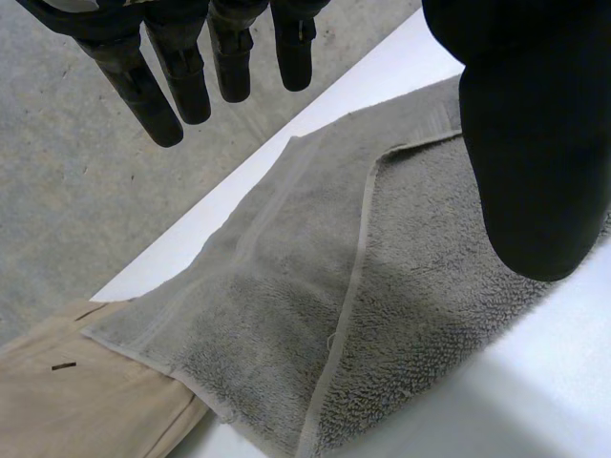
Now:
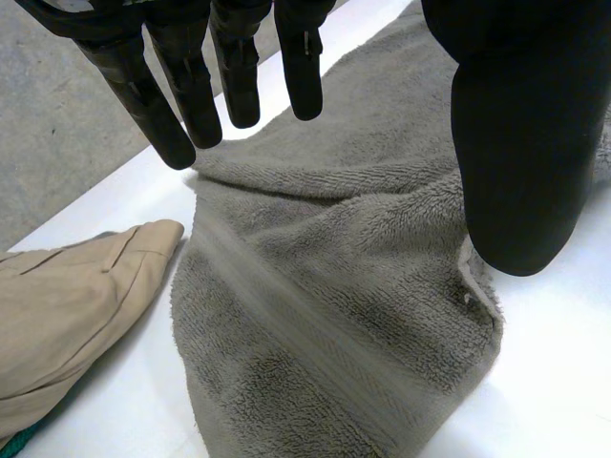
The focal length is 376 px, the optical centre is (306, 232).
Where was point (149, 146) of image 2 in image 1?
[221, 183]
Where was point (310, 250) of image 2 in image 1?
[422, 319]
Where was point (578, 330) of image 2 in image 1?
out of view
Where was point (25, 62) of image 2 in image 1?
[107, 115]
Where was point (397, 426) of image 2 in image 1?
out of view
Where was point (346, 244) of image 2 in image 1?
[471, 314]
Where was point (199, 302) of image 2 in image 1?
[289, 383]
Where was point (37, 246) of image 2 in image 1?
[120, 291]
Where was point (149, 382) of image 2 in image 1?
out of view
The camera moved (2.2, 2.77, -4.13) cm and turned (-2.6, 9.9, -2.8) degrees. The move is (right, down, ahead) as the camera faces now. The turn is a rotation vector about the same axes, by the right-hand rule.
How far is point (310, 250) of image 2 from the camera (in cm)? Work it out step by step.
Same point in image 1: (422, 319)
Lens distortion: small
Corrected for the turn = (422, 319) rotated by (2.6, -9.9, 2.8) degrees = (349, 302)
Shift in y = 302 - 250 = 52 px
Pixels from centre = 302 - 232 = 70 px
Depth = (focal length * move down - pixels from centre * move ahead) / shift = (376 * 2.77 - 70 * (-4.13)) / 52 = (1041.52 - (-289.1)) / 52 = 1330.62 / 52 = 25.6 cm
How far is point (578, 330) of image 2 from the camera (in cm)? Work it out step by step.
Same point in image 1: out of view, so can't triangulate
Estimated depth ≈ 16.0 cm
